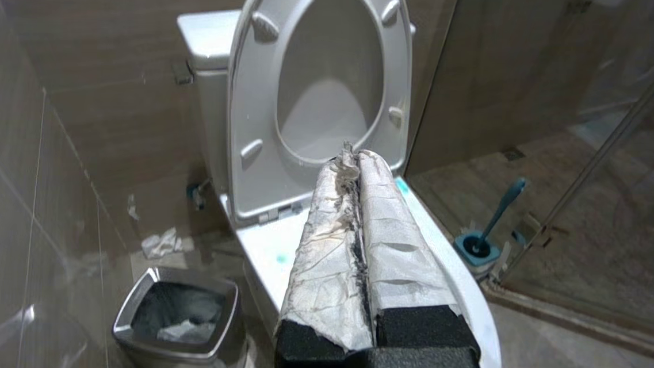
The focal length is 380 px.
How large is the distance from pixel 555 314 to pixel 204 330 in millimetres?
948

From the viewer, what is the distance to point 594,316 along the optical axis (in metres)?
1.083

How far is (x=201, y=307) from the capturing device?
2.817 ft

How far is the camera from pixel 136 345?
0.705 meters

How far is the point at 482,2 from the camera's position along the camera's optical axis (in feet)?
3.274

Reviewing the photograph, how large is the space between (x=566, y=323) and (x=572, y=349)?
69 mm

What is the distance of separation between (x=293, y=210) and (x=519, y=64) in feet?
2.328

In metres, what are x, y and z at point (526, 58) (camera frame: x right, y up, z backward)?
(0.509, 0.319, -0.959)

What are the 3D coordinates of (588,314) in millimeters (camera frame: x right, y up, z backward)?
(754, -378, -1084)

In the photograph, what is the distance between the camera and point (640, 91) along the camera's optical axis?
31.08 inches

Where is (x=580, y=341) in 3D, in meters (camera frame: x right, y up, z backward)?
(0.695, -0.432, -1.028)

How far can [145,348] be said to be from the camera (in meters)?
0.705

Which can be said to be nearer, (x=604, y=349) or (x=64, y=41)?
(x=64, y=41)

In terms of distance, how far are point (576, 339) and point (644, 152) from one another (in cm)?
53.6

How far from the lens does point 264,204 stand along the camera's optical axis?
0.707 metres

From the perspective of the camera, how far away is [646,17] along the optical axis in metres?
0.747

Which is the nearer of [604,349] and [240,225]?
[240,225]

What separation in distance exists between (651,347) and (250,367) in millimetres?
1085

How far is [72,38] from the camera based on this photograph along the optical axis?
29.28 inches

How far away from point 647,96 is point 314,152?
2.348 feet
